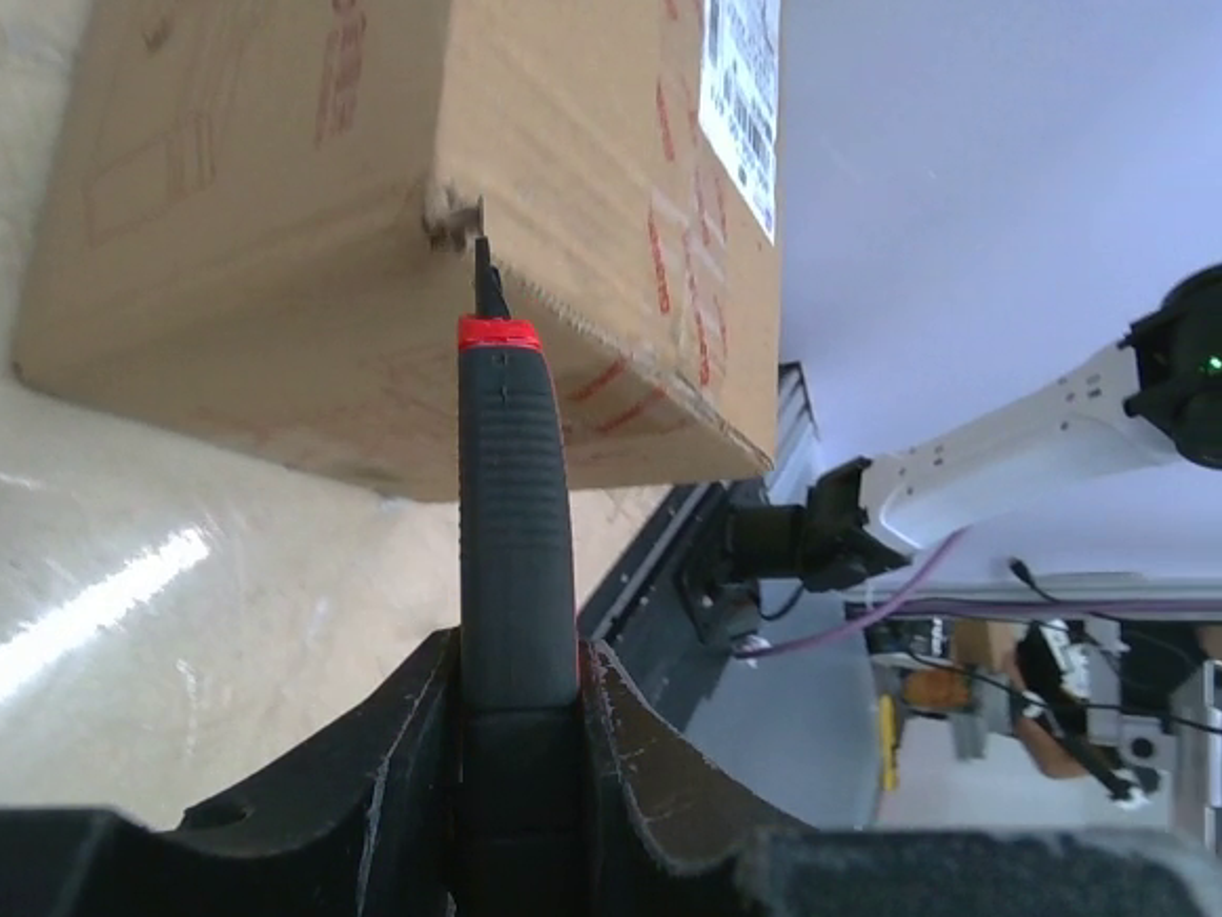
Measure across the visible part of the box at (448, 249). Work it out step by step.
Actual size ≈ 24.8 cm
Opposite edges: (36, 249), (777, 249)
Size in pixels = 777 - 36 = 741 px
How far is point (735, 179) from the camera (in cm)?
27.1
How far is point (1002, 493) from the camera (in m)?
0.52
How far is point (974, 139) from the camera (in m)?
0.73
